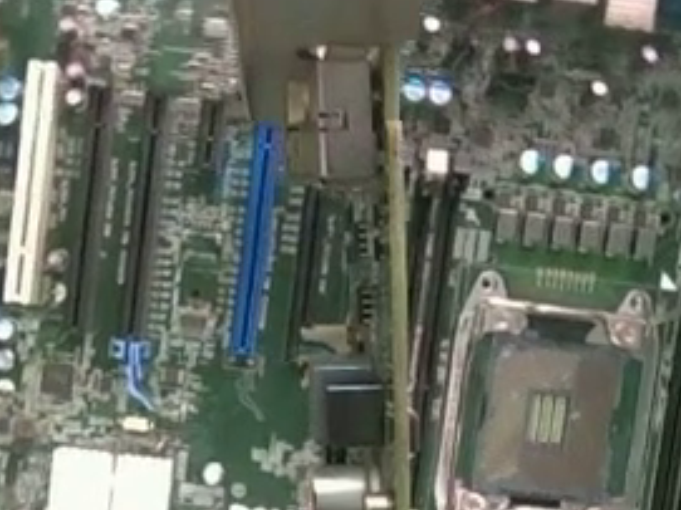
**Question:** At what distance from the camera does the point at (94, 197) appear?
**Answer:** about 353 mm

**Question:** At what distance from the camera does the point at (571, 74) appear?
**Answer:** about 377 mm

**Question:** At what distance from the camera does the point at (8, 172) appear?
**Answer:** about 357 mm

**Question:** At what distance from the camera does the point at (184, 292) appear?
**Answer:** about 361 mm

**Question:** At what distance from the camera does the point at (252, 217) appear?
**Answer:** about 356 mm

